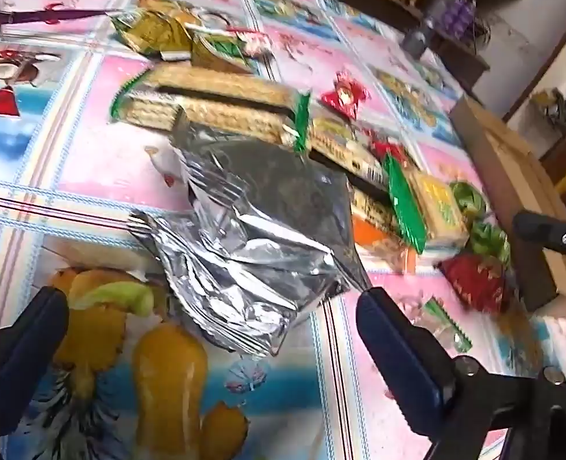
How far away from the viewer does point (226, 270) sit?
4.79 inches

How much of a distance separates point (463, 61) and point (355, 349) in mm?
1750

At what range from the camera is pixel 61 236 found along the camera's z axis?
0.129m

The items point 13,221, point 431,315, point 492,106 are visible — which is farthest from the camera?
point 492,106

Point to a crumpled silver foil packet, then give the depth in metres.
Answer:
[259, 238], 0.123 metres

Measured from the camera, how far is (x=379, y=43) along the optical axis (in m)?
0.513

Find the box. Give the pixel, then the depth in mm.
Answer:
(507, 191), 323 mm

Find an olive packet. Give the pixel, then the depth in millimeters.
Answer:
(156, 29), 215 millimeters

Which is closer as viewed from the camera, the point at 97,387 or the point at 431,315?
the point at 97,387

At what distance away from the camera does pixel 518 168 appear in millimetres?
460

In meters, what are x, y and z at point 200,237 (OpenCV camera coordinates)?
(-0.028, 0.003, 0.121)

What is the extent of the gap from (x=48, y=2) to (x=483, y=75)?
1930 mm

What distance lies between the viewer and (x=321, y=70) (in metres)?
0.332

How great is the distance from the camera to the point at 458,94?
1.862ft

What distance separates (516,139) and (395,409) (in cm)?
47.6

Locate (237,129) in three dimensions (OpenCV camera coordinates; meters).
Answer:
(-0.022, -0.050, 0.171)

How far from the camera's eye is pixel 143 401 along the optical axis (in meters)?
0.112

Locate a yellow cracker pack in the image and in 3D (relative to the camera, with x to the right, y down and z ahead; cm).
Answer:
(440, 208), at (10.2, -1.1, 21.3)

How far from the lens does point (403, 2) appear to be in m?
1.271

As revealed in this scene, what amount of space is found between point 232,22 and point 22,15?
0.698 ft
